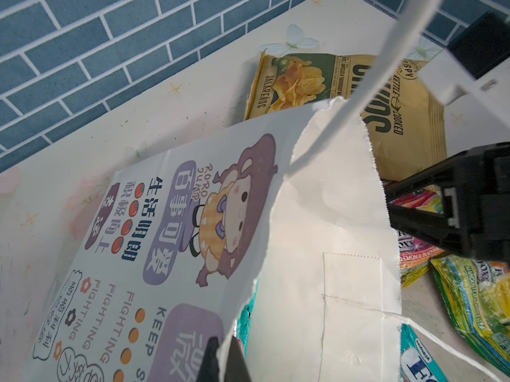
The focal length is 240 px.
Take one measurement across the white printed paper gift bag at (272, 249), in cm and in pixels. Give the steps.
Real size ≈ 28.7 cm
Edge pixels: (77, 251), (396, 249)
Size in pixels = sqrt((396 - 77)^2 + (251 - 249)^2) = 319 px
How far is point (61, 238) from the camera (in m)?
0.375
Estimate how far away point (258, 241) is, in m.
0.097
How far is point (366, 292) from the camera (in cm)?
19.3
